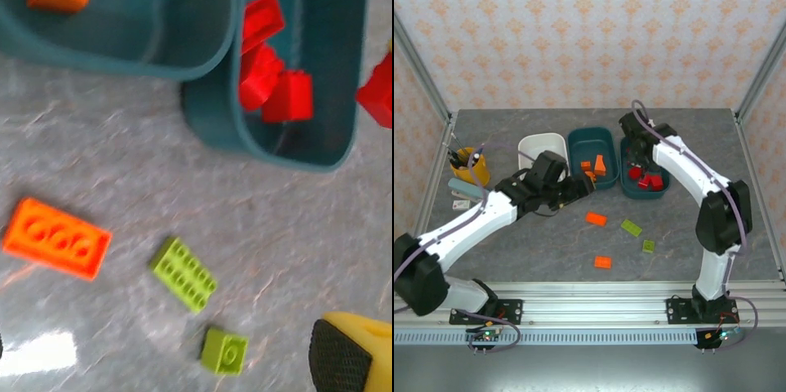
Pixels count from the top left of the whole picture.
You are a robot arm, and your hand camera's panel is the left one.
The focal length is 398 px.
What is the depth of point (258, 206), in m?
0.38
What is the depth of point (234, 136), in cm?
26.6
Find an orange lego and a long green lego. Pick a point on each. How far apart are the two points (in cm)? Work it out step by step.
Orange lego: at (55, 237), depth ≈ 24.7 cm
Long green lego: at (185, 271), depth ≈ 31.1 cm
Offset across the image ≈ 9.3 cm
Depth offset = 31.1 − 24.7 = 6.4 cm
Distance = √(offset across the image² + depth offset²) = √(9.3² + 6.4²) = 11.3 cm
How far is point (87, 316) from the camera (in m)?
0.27
